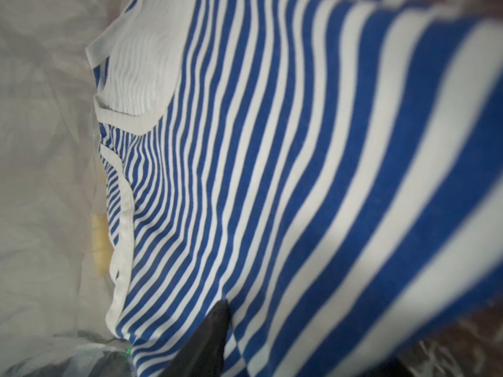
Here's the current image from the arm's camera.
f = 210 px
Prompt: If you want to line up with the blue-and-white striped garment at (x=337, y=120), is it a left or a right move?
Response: Right

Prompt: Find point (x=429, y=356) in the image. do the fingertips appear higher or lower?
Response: Higher

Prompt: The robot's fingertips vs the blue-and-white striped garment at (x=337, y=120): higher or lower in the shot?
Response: Lower

